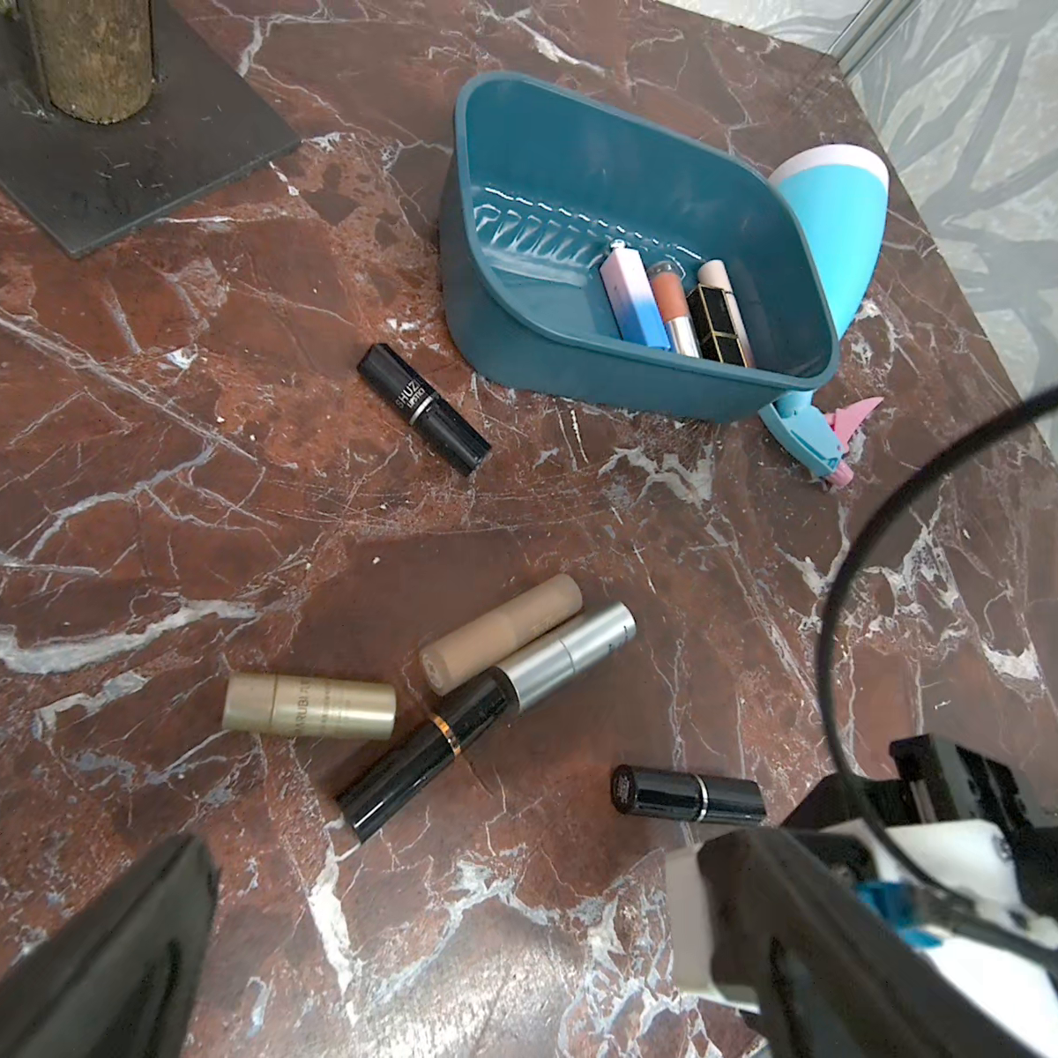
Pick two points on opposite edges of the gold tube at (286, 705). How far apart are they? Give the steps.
Real size ≈ 6.3 cm
Edge pixels: (225, 701), (396, 714)
Apparent size = √((396 - 225)² + (714 - 701)²) = 171 px
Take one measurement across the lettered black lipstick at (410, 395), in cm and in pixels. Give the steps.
Real size ≈ 7.6 cm
Edge pixels: (365, 351), (480, 464)
Apparent size = √((480 - 365)² + (464 - 351)²) = 161 px
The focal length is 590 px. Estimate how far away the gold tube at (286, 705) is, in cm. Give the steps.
Distance = focal length · real size / apparent size = 590 · 6.3 / 171 = 21.7 cm
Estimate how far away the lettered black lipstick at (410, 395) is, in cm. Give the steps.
Distance = focal length · real size / apparent size = 590 · 7.6 / 161 = 27.9 cm
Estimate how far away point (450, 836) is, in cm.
24.6
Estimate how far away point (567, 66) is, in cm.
47.2
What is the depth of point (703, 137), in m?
0.516
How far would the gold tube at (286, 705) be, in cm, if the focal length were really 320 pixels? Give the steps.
Distance = focal length · real size / apparent size = 320 · 6.3 / 171 = 11.8 cm
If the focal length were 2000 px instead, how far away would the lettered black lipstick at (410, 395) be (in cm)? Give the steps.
Distance = focal length · real size / apparent size = 2000 · 7.6 / 161 = 94.4 cm
